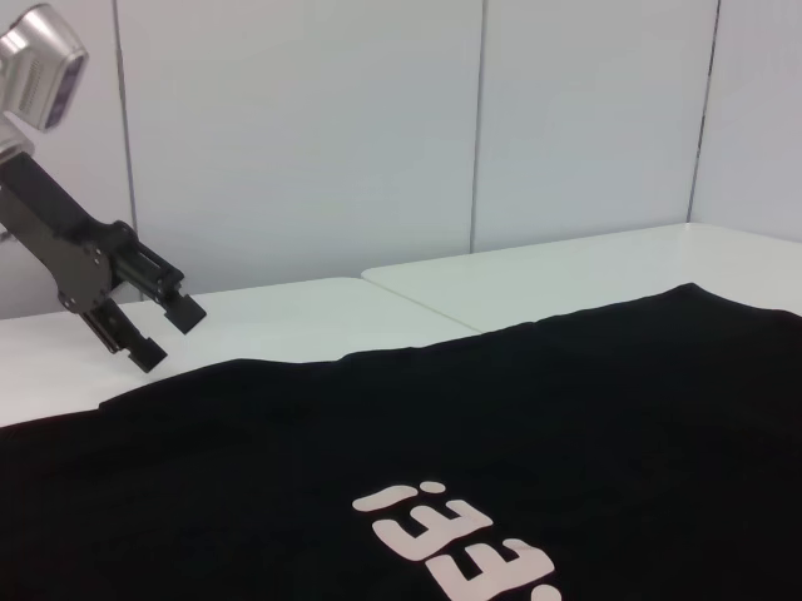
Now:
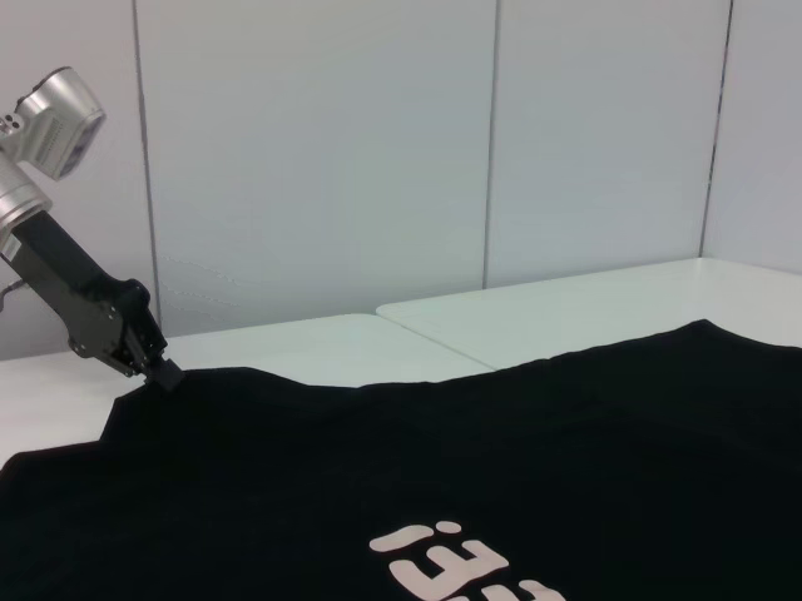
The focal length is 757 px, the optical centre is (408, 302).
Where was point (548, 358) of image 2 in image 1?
[534, 321]
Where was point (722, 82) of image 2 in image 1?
[713, 43]
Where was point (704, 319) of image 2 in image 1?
[692, 283]
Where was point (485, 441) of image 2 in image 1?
[470, 403]
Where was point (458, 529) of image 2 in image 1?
[442, 488]
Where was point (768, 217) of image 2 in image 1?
[756, 181]
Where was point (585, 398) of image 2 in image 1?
[571, 361]
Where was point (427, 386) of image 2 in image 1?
[412, 351]
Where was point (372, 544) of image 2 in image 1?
[356, 503]
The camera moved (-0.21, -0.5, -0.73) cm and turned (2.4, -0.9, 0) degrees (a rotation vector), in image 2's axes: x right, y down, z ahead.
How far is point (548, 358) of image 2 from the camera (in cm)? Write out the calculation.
Match in image 1: (534, 321)
Lens distortion: small
Without the rotation = (534, 321) rotated by (-2.4, 0.9, 0) degrees = (547, 353)
Parallax in y = 353 − 358 = -5 px, too small to triangulate
Estimated depth ≈ 68.3 cm
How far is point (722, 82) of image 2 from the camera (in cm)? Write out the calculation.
Match in image 1: (713, 43)
Lens distortion: small
Without the rotation = (713, 43) rotated by (-2.4, 0.9, 0) degrees = (723, 76)
Parallax in y = 76 − 82 = -6 px, too small to triangulate
Estimated depth ≈ 109.2 cm
